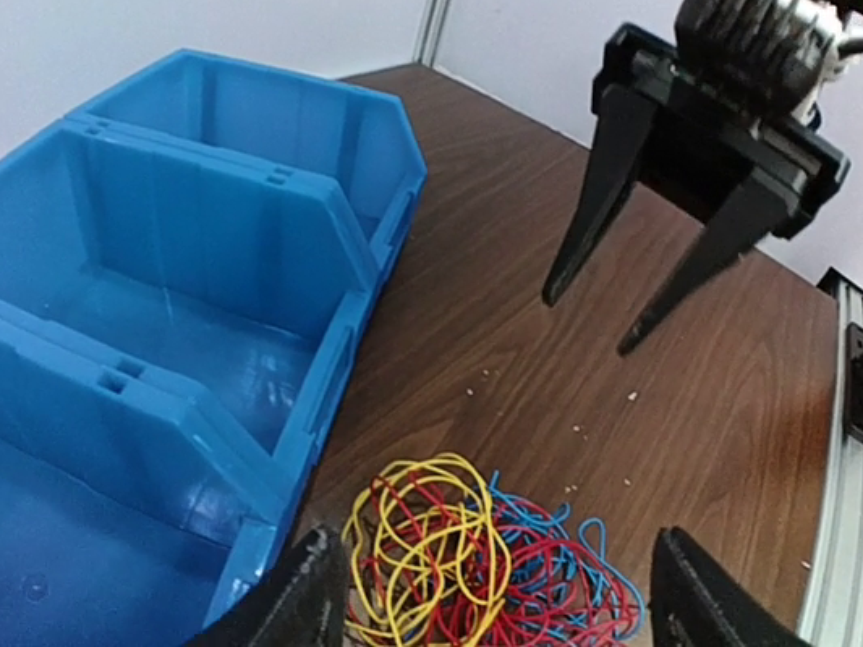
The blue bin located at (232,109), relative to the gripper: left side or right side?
Left.
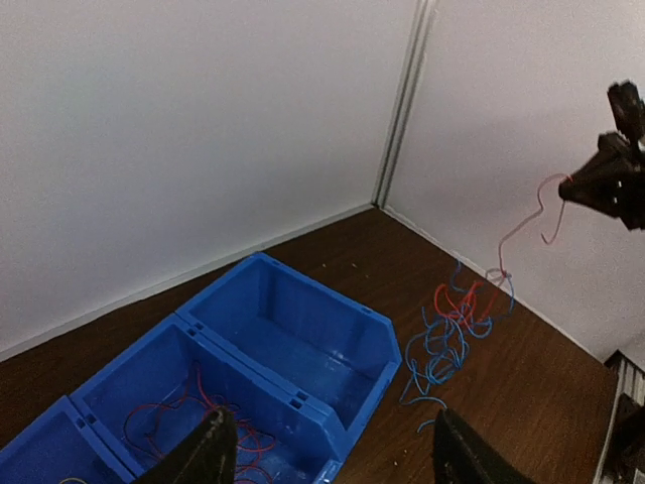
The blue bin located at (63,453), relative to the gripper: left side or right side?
Left.
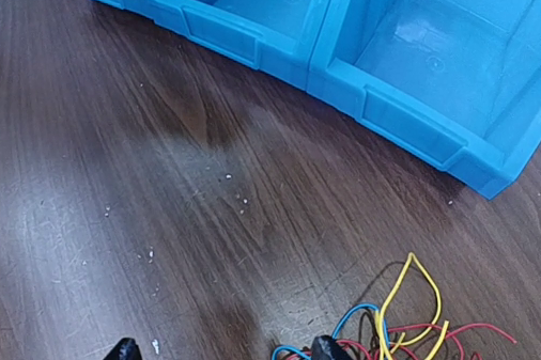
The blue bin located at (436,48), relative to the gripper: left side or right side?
Right.
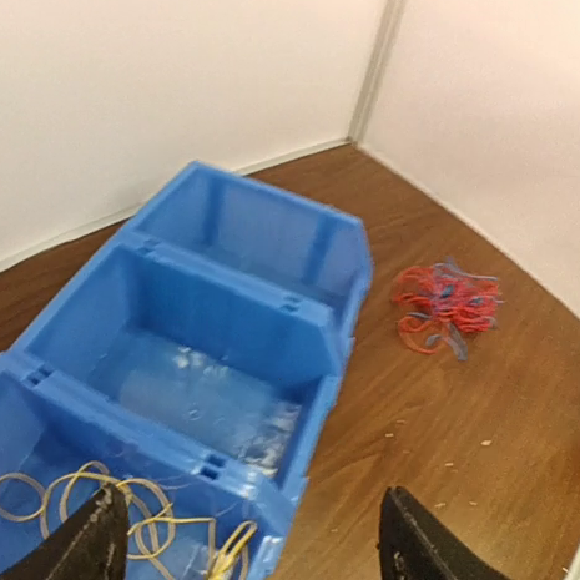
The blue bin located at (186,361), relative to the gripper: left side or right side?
Left.
